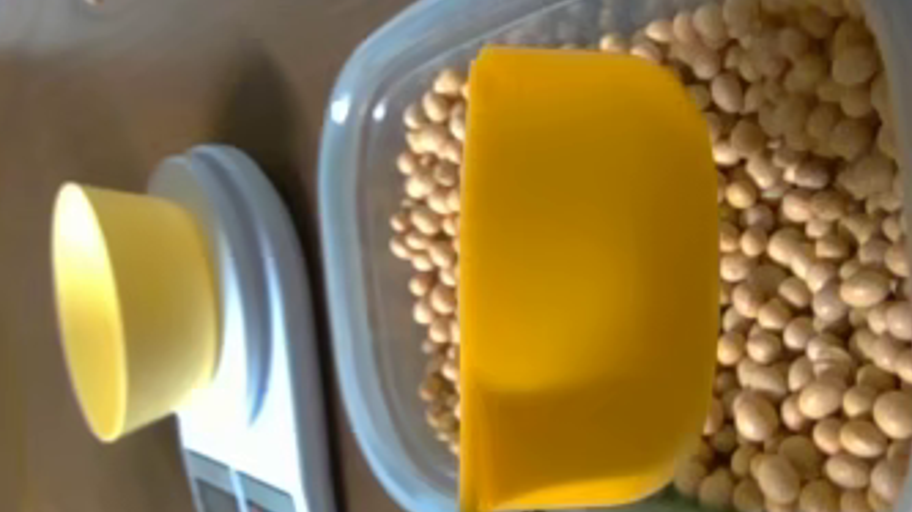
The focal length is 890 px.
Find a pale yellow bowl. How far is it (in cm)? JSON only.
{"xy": [135, 288], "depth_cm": 36.3}
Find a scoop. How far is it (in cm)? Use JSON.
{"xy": [584, 171], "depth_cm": 10.1}
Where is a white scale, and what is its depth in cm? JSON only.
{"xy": [250, 420], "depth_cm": 41.0}
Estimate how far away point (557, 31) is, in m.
0.182
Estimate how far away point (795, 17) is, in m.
0.150
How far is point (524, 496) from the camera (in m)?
0.096
